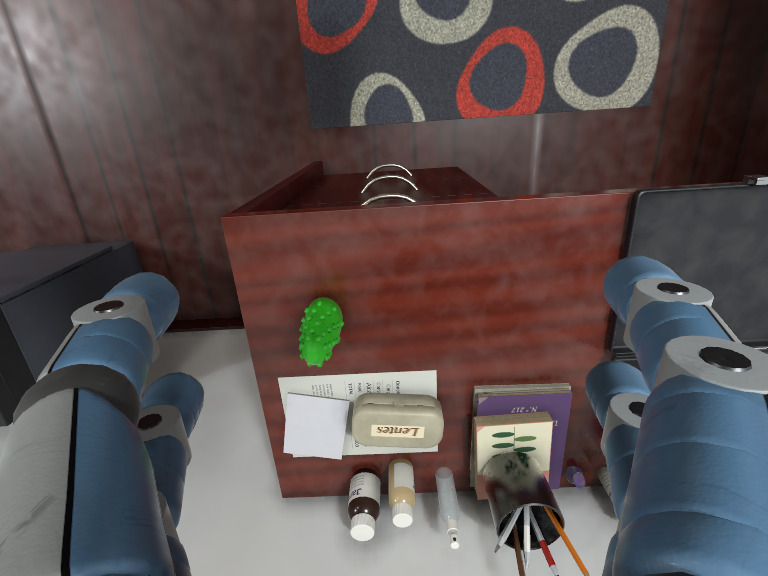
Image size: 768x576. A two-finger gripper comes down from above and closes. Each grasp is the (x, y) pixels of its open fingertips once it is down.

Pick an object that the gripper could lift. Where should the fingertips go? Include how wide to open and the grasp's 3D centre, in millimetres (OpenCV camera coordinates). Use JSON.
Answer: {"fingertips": [[293, 330], [341, 345]], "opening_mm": 63, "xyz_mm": [-84, 63, 517]}

